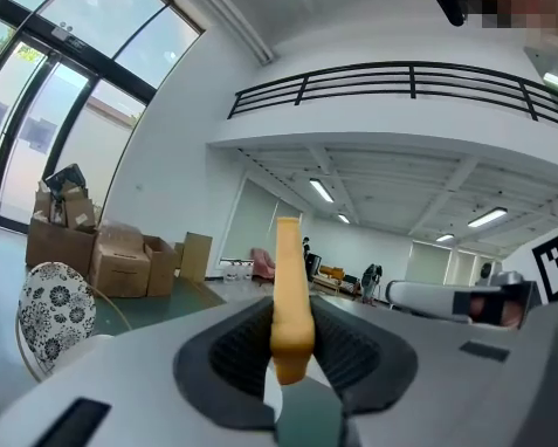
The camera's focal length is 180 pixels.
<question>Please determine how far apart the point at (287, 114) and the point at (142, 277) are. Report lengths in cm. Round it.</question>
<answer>Close to 258 cm.</answer>
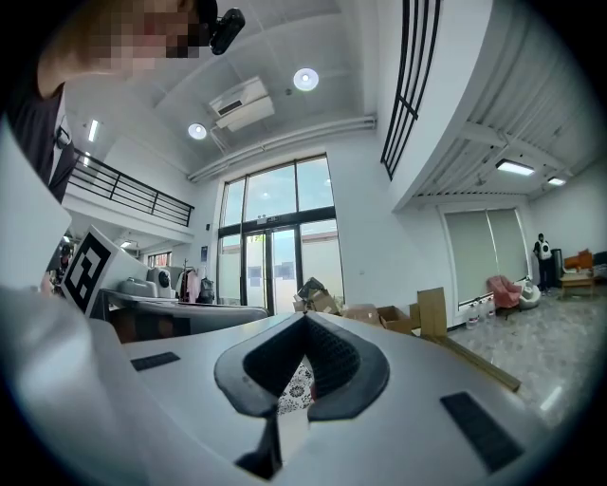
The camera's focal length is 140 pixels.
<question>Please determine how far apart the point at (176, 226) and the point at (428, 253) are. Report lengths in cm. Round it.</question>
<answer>Close to 636 cm.</answer>
